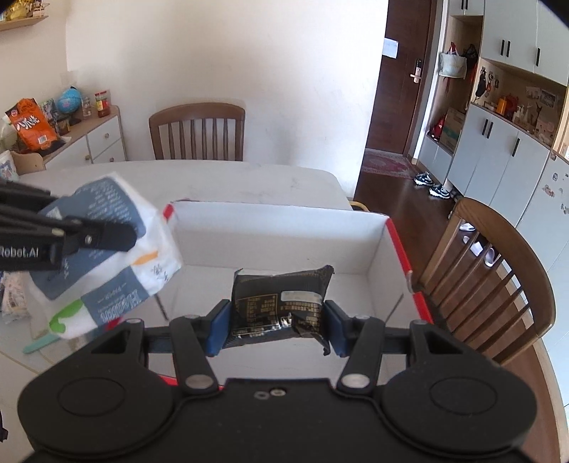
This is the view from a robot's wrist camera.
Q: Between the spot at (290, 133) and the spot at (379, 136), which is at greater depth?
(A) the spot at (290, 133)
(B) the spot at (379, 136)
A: B
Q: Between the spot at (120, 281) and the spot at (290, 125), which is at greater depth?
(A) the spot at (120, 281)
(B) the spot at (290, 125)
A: B
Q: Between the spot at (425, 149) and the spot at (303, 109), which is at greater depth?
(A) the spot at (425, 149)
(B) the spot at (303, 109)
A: A
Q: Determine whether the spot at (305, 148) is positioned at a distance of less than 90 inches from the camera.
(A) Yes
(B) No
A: A
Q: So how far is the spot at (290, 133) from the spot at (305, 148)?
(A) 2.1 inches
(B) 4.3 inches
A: B
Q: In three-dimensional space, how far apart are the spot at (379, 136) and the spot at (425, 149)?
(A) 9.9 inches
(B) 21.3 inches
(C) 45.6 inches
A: B
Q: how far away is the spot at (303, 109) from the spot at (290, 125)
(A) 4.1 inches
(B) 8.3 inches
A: A
